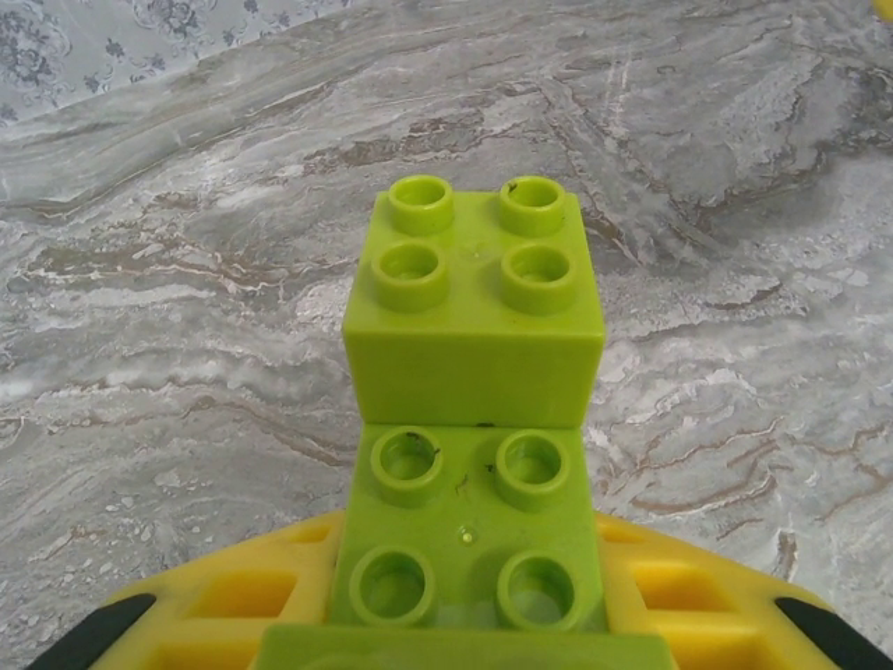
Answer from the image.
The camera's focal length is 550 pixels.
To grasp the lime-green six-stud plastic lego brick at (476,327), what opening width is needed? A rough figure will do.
0.03 meters
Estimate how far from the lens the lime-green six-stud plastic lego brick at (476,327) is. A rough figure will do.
0.06 meters
